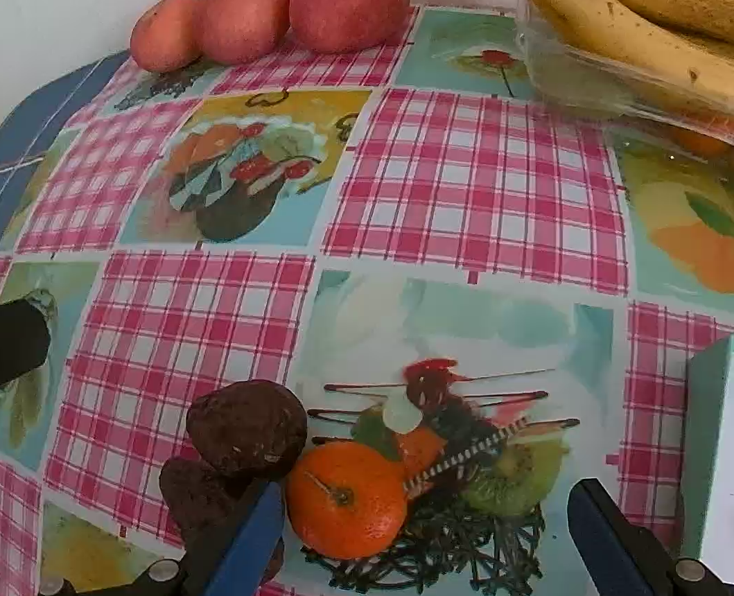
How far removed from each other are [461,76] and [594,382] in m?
0.191

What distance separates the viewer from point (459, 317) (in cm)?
15.1

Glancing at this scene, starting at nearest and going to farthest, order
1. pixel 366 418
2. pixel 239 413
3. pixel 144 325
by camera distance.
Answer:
pixel 239 413
pixel 366 418
pixel 144 325

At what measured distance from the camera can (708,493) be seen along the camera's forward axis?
0.084 metres

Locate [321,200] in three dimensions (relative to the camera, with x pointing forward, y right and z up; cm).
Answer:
(18.6, -2.1, 4.3)

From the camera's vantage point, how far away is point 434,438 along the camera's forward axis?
0.136 metres

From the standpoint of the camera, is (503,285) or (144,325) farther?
(144,325)

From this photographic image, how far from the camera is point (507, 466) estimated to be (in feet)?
0.418

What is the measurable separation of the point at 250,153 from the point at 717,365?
0.225 meters

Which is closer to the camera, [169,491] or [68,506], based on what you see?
[169,491]

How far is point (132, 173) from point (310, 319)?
16.4 centimetres

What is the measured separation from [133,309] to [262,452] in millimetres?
110

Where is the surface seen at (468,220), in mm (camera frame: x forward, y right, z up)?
(167, 40, 32)

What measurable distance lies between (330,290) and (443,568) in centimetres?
10.9

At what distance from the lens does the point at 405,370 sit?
147 mm

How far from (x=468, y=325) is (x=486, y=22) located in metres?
0.248

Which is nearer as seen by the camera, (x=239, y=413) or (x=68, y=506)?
(x=239, y=413)

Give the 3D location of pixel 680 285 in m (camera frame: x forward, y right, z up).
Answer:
(0.140, 0.126, 0.011)

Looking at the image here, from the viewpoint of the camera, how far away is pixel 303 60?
0.853ft

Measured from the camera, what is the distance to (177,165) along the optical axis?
21.8 cm

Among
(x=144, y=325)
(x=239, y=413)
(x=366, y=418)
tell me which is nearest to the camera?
(x=239, y=413)

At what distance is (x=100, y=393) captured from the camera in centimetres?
16.6

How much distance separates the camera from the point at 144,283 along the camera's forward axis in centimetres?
18.6
